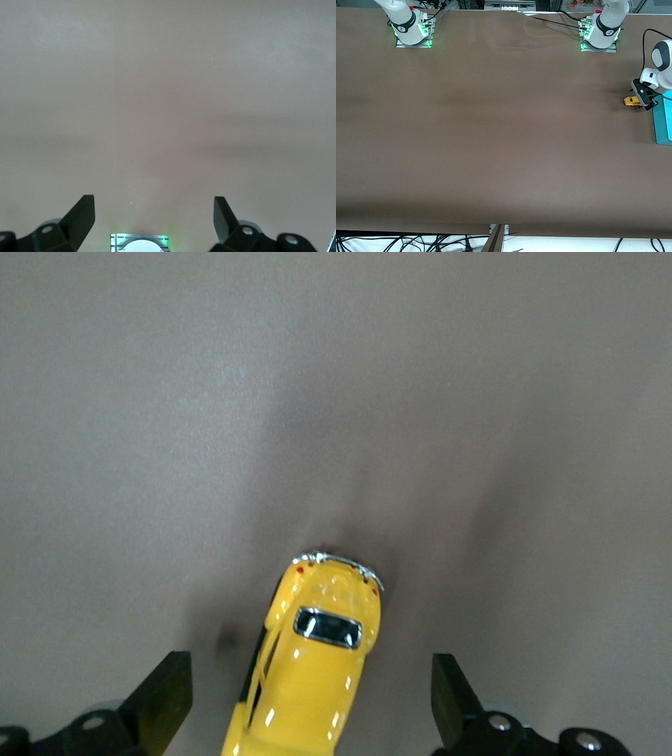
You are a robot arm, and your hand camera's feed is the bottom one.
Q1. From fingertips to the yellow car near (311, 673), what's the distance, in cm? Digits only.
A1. 3.2

